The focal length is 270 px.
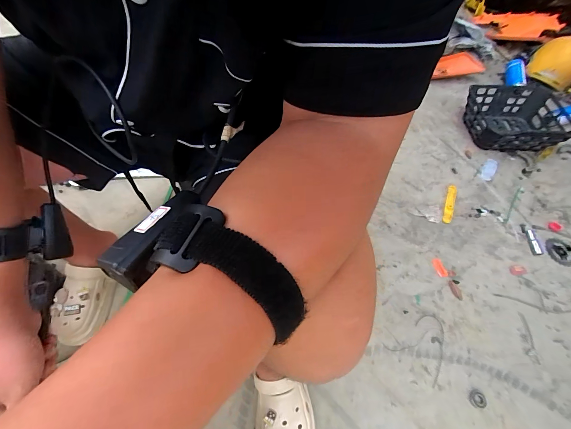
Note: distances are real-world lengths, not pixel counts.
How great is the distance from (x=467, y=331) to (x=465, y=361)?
74 millimetres

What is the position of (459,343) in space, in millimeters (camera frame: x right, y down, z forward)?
(432, 320, 681)

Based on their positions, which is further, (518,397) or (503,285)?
(503,285)

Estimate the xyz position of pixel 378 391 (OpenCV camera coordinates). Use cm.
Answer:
(21.3, 40.5, 62.9)

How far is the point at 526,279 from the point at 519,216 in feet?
0.63

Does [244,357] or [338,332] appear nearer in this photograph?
[244,357]

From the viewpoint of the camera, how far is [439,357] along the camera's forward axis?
26.09 inches

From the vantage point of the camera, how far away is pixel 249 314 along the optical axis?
123 mm

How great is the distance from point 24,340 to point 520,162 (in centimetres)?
129.0

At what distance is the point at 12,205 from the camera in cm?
29.5

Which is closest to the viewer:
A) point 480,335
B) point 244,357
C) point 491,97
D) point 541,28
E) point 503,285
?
point 244,357

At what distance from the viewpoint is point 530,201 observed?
88.5cm

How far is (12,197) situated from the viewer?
0.967 feet

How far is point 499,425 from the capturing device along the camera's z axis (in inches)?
23.53

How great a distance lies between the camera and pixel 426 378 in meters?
0.65

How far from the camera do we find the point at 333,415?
597 millimetres

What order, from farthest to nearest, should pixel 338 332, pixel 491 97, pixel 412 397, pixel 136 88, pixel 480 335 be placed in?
pixel 491 97 > pixel 480 335 > pixel 412 397 > pixel 136 88 > pixel 338 332

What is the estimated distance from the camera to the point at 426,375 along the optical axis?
64.8 cm

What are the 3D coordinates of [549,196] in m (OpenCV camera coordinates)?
(0.835, -0.056, 0.870)

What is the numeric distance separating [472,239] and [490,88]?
590 millimetres

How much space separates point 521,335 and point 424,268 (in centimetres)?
26.9

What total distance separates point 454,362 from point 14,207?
86.1 cm

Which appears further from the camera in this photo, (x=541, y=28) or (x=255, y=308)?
(x=541, y=28)
